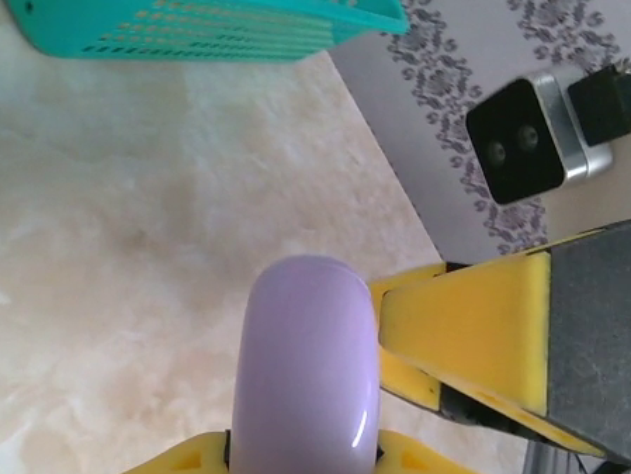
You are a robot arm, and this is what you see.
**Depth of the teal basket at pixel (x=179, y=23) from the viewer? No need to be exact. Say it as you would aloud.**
twelve inches

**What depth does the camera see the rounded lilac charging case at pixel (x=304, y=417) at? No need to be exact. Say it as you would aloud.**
three inches

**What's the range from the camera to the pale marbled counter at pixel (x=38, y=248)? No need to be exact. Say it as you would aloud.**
nine inches

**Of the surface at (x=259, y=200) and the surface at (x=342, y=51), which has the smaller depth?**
the surface at (x=259, y=200)

